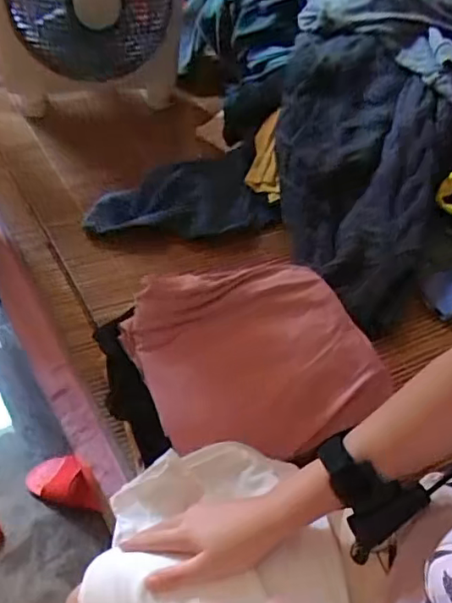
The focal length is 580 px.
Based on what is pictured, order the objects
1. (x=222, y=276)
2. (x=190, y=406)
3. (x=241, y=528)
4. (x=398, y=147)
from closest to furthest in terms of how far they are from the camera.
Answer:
(x=241, y=528) → (x=190, y=406) → (x=222, y=276) → (x=398, y=147)

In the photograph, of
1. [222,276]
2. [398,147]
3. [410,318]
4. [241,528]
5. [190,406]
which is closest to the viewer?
[241,528]

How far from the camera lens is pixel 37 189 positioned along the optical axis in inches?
39.37

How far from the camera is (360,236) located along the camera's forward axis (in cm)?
89.1

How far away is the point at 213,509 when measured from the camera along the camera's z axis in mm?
471

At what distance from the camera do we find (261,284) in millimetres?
681

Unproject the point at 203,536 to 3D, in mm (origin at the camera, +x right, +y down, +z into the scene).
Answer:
(-19, 194, 449)

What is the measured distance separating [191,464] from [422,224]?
0.549 metres

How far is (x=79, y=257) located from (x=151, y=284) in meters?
0.285

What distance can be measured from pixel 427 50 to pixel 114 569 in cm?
94.5

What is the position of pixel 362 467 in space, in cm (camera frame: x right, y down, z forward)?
(10.5, 12.7, 41.9)

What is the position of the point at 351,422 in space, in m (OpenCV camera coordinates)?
(0.142, 0.137, 0.627)

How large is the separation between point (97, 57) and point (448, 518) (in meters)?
1.019

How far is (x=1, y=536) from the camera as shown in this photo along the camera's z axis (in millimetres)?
940

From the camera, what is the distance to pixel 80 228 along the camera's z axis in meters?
0.915

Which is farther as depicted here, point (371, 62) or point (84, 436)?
point (371, 62)

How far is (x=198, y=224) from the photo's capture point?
0.953 m

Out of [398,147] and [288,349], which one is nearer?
[288,349]

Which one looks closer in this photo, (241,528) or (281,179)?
(241,528)

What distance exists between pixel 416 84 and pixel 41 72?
26.04 inches

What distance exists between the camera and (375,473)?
0.421 meters

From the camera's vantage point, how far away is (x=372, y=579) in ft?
1.471

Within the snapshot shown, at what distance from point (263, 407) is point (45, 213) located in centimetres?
51.2
